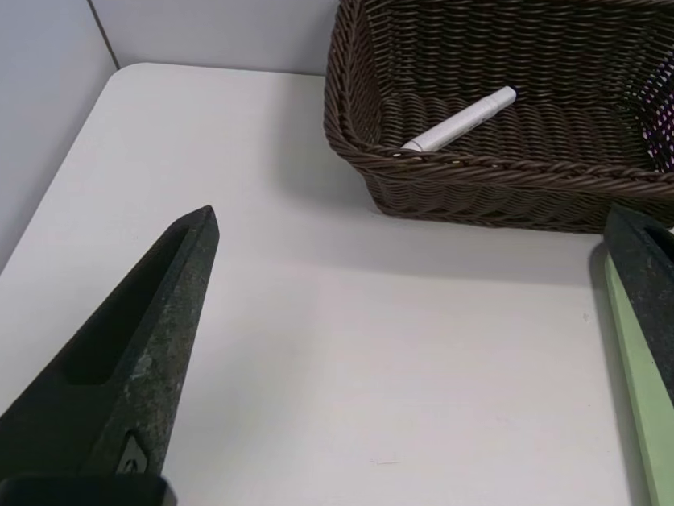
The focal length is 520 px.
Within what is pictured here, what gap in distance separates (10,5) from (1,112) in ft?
0.247

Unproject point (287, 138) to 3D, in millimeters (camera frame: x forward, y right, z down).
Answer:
(448, -42, -98)

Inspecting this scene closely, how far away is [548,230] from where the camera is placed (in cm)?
38.7

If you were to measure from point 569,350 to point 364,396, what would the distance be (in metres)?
0.140

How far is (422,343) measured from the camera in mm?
344

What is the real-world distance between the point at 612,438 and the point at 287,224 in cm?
26.1

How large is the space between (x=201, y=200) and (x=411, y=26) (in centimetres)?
22.1

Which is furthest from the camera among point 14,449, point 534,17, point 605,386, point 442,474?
point 534,17

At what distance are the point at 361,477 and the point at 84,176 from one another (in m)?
0.318

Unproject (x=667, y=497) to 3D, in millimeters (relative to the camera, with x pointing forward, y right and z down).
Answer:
(284, 186, 137)

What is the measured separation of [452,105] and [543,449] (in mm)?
288

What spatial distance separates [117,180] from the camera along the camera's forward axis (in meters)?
0.427

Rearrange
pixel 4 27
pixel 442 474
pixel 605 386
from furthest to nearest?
pixel 4 27 > pixel 605 386 > pixel 442 474

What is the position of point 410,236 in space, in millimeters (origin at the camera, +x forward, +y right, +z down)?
(390, 56, -13)

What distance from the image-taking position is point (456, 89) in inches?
17.92

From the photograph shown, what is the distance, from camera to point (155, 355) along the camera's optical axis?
85mm

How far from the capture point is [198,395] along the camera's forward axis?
0.330 m

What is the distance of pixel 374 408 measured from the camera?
322 mm

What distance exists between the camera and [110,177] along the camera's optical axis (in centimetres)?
43.0

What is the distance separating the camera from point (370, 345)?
1.131 ft

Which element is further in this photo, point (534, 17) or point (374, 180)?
point (534, 17)

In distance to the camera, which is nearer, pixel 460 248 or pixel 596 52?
pixel 460 248

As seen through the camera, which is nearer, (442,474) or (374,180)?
(442,474)
